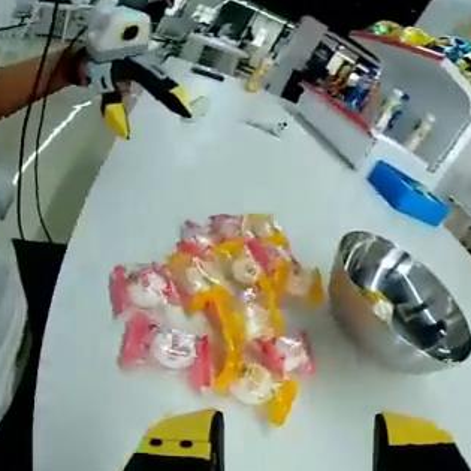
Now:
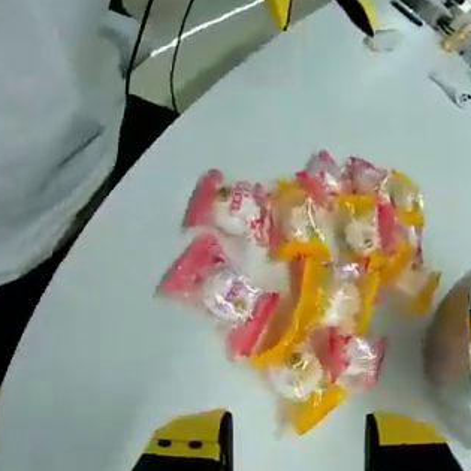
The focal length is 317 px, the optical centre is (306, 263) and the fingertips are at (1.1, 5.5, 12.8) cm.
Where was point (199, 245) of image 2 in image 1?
[134, 323]
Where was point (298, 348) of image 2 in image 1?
[241, 363]
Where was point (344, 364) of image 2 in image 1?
[281, 358]
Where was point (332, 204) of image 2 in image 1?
[212, 255]
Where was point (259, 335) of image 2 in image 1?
[209, 368]
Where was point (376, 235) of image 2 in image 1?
[255, 263]
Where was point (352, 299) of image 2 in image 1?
[261, 312]
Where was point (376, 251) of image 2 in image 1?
[260, 275]
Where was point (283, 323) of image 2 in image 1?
[221, 352]
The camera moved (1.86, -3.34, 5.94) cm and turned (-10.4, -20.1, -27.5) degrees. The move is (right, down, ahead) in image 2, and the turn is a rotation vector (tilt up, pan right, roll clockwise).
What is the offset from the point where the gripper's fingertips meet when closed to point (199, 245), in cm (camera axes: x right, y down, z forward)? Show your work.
In image 1: (134, 323)
Lens distortion: too large to triangulate
Depth by eye: about 20.2 cm
Right of the camera: about -7.1 cm
Down from the camera: about -1.1 cm
From the fingertips = (right, down, depth) - fingertips = (-7.1, -1.1, 20.2) - (1.1, 5.5, 12.8) = (-8.2, -6.6, 7.4) cm
Would closing now pinch that exact spot? no
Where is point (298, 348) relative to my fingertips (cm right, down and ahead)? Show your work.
In image 1: (241, 363)
Lens distortion: small
With the camera's turn undone = (241, 363) rotated by (10.4, 20.1, 27.5) degrees = (327, 289)
Parallax in y = 289 - 348 = -59 px
Pixels from centre = 289 - 263 = 26 px
Depth = (focal length * move down - pixels from centre * move ahead) / parallax = (317 * (-3.34) - 26 * 5.94) / (-59) = (-1058.78 - 154.44) / (-59) = -1213.22 / (-59) = 20.6 cm
Right of the camera: about -0.6 cm
Down from the camera: about 5.7 cm
From the fingertips = (right, down, depth) - fingertips = (-0.6, 5.7, 20.6) - (1.1, 5.5, 12.8) = (-1.7, 0.2, 7.8) cm
Would closing now pinch that exact spot? no
